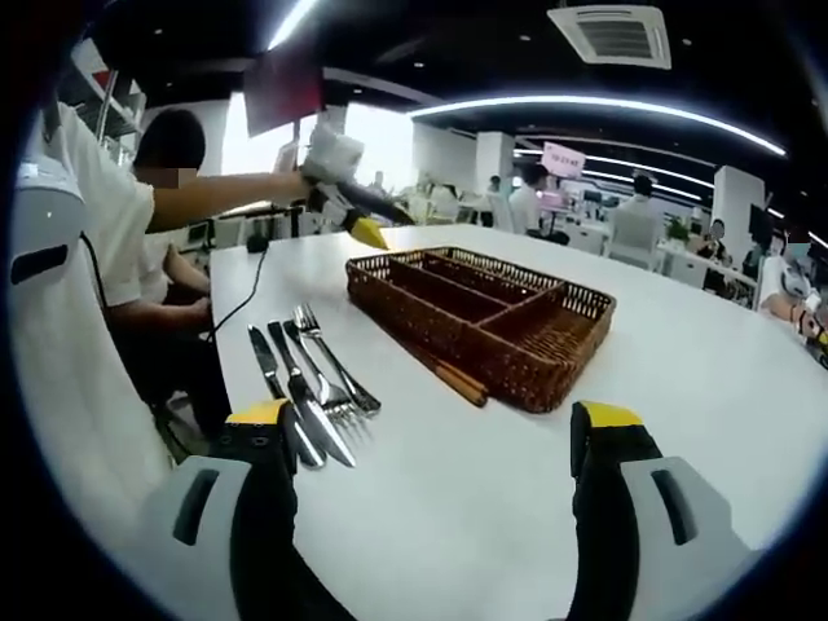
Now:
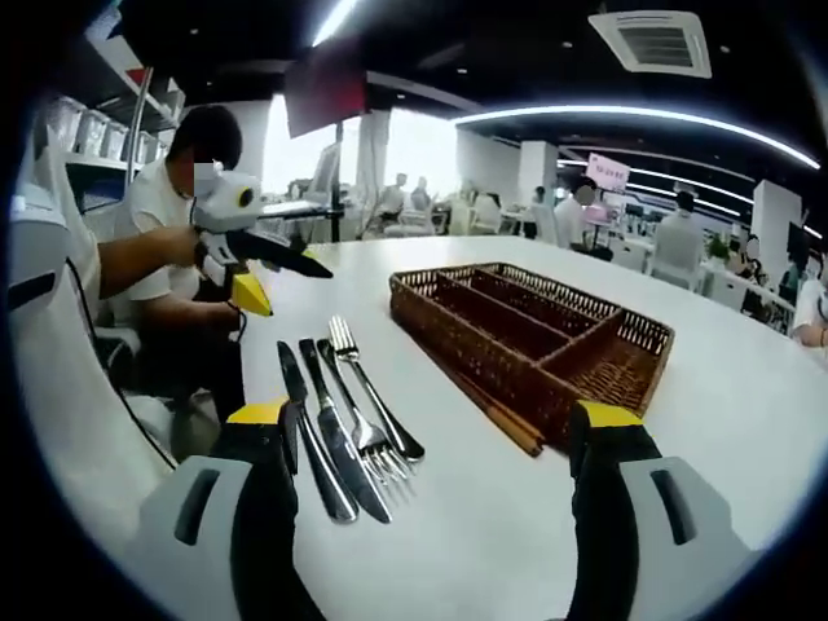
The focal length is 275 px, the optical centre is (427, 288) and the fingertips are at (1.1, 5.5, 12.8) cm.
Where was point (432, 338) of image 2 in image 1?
[386, 314]
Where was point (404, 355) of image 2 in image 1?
[363, 331]
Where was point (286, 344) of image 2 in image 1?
[256, 329]
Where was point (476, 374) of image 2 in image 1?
[425, 341]
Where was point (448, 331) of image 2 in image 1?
[399, 307]
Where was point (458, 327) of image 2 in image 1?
[407, 302]
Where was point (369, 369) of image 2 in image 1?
[330, 342]
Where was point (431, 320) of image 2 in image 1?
[384, 298]
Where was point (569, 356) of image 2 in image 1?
[510, 321]
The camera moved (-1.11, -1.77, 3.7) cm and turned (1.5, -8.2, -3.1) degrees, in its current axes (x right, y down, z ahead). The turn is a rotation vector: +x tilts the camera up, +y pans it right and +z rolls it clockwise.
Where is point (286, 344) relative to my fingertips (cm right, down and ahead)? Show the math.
Match in image 1: (256, 329)
Lens distortion: too large to triangulate
Depth by eye ≈ 28.2 cm
Right of the camera ≈ -16.3 cm
Down from the camera ≈ 6.5 cm
From the fingertips = (right, down, depth) - fingertips = (-16.3, 6.5, 28.2) - (1.1, 5.5, 12.8) = (-17.4, 1.0, 15.4) cm
Would closing now pinch that exact spot? no
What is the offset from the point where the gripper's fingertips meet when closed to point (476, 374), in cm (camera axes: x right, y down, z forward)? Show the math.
Match in image 1: (425, 341)
Lens distortion: too large to triangulate
Depth by eye ≈ 25.0 cm
Right of the camera ≈ 4.7 cm
Down from the camera ≈ 8.2 cm
From the fingertips = (right, down, depth) - fingertips = (4.7, 8.2, 25.0) - (1.1, 5.5, 12.8) = (3.6, 2.7, 12.2) cm
Would closing now pinch that exact spot? no
